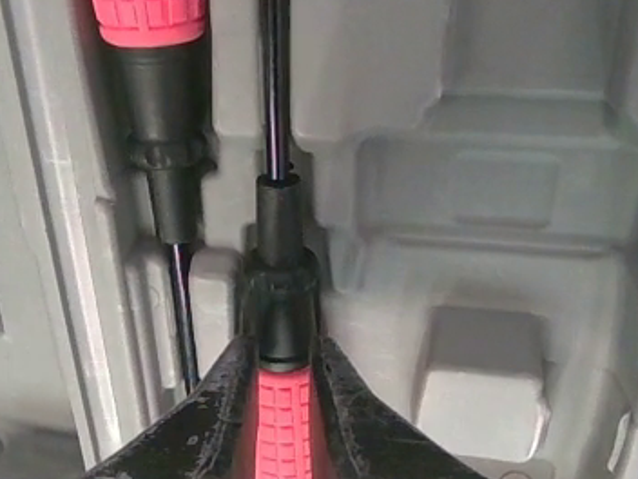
camera range to pixel <463, 436>: 16.0 centimeters
pixel <185, 369> range from camera: 16.1 centimeters
pixel <580, 120> z-depth: 12.9 centimeters
